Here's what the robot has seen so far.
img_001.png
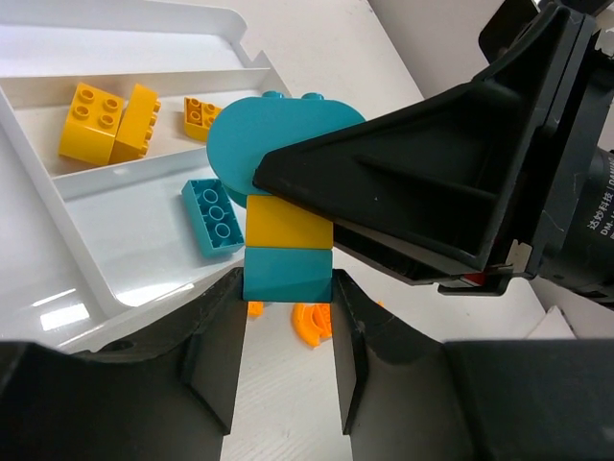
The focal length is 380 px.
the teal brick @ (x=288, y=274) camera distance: 138 mm
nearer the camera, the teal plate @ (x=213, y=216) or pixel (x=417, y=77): The teal plate @ (x=213, y=216)
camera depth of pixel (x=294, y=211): 141 mm
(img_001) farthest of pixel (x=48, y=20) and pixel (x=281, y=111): Pixel (x=48, y=20)
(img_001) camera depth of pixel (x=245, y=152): 140 mm
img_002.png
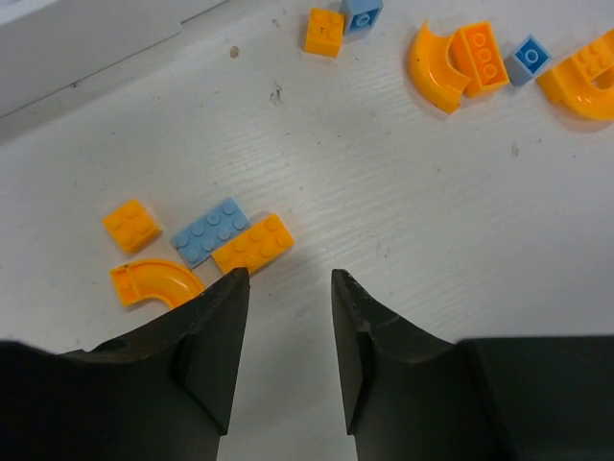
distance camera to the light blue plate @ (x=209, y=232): 160 mm
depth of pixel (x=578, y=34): 197 mm
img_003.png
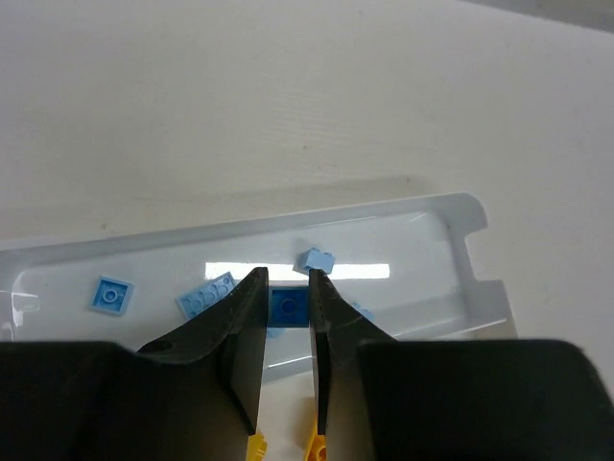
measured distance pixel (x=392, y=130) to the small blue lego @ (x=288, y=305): 173 mm
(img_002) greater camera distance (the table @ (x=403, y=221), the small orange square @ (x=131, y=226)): The table
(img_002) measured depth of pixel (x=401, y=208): 175 mm
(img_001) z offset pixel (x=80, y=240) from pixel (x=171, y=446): 162 mm
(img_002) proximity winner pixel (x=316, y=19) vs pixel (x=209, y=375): Pixel (x=209, y=375)
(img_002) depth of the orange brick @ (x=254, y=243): 158 mm
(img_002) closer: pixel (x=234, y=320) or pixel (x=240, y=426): Pixel (x=234, y=320)
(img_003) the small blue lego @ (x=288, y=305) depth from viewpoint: 140 mm
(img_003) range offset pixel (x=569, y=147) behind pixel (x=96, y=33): 88 mm
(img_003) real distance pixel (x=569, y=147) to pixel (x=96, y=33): 357 mm
